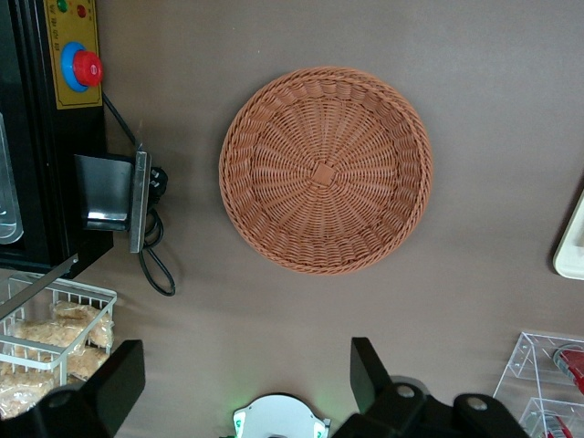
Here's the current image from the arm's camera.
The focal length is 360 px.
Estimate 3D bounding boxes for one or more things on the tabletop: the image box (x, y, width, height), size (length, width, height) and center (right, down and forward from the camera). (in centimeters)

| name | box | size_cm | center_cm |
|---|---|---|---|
| round wicker basket | [220, 67, 213, 207] | [28.2, 28.1, 5.9] | [4.6, -6.3, 51.3] |

